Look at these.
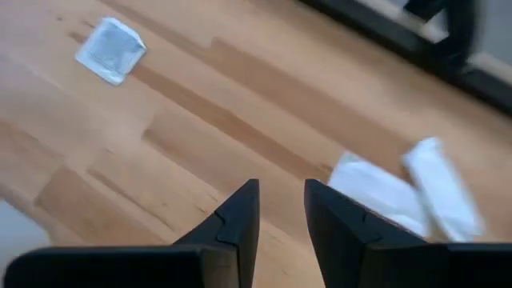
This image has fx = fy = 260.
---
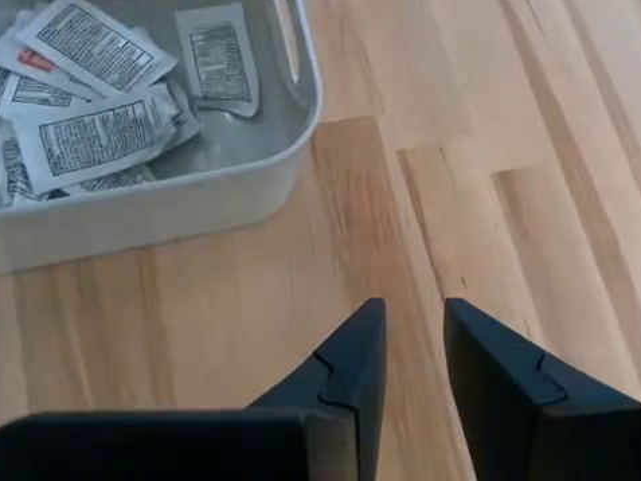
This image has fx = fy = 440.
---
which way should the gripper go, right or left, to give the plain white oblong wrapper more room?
Right
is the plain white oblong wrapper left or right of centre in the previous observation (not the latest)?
Right
